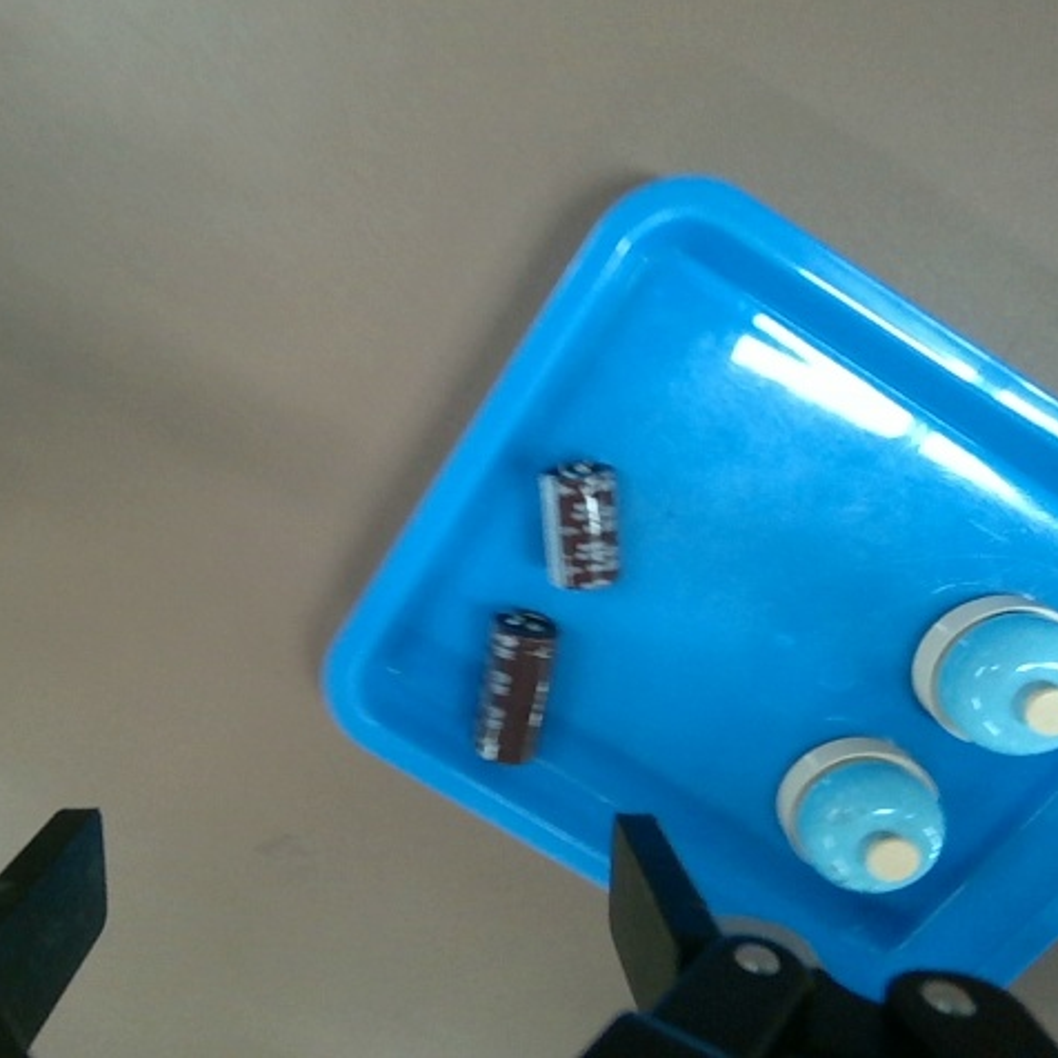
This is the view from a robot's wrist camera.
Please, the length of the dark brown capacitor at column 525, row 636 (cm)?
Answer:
6.4
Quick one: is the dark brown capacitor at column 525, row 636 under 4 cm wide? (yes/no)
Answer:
yes
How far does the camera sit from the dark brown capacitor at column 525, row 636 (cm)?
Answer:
35.4
